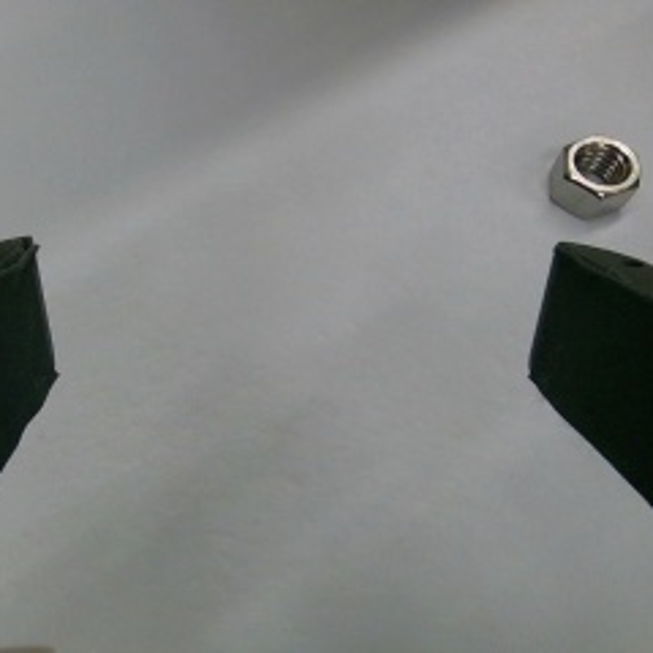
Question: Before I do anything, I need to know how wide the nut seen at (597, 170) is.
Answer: 23 mm

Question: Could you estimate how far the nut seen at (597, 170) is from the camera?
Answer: 176 mm

